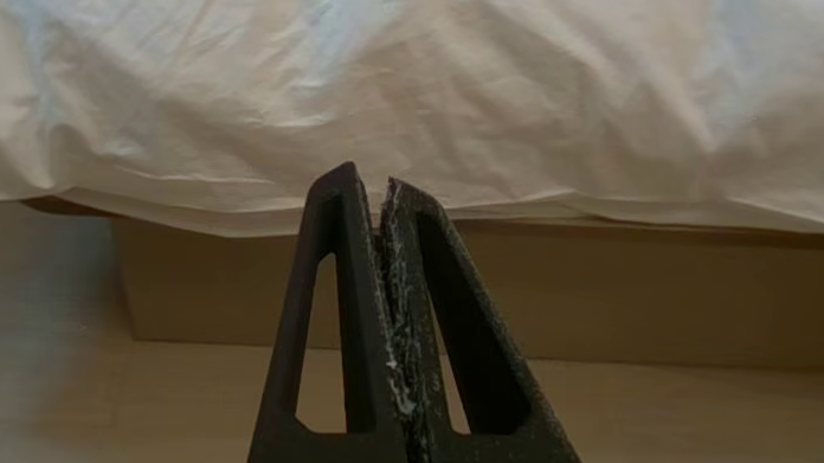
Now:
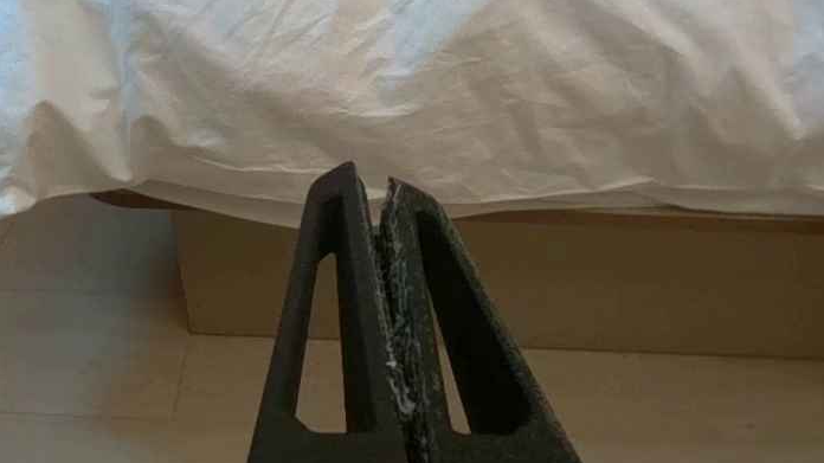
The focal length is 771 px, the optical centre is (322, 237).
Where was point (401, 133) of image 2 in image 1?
[317, 143]
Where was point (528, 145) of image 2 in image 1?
[446, 155]
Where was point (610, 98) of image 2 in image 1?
[524, 110]
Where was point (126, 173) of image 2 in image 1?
[47, 180]
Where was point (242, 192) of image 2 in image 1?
[164, 200]
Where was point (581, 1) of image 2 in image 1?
[492, 14]
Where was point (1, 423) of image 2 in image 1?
out of view
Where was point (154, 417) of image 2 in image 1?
[93, 423]
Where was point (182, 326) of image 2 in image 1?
[127, 332]
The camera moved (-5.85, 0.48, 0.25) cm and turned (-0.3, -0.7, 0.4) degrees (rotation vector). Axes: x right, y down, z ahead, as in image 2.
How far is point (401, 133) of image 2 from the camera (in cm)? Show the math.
Match in image 1: (317, 143)
Lens distortion: small
Without the rotation = (317, 143) rotated by (0.3, 0.7, -0.4) degrees = (326, 139)
Shift in x = 326 − 401 = -75 px
Pixels from centre = 326 − 322 = 4 px
Depth = (focal length × move right − pixels from centre × move ahead) / shift = (771 × (-5.85) − 4 × 0.25) / (-75) = (-4510.35 − 1) / (-75) = -4511.35 / (-75) = 60.2 cm
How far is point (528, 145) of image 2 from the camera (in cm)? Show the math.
Match in image 1: (446, 155)
Lens distortion: small
Without the rotation = (446, 155) rotated by (0.3, 0.7, -0.4) degrees = (455, 150)
Shift in x = 455 − 528 = -73 px
Pixels from centre = 455 − 322 = 133 px
Depth = (focal length × move right − pixels from centre × move ahead) / shift = (771 × (-5.85) − 133 × 0.25) / (-73) = (-4510.35 − 33.25) / (-73) = -4543.6 / (-73) = 62.2 cm
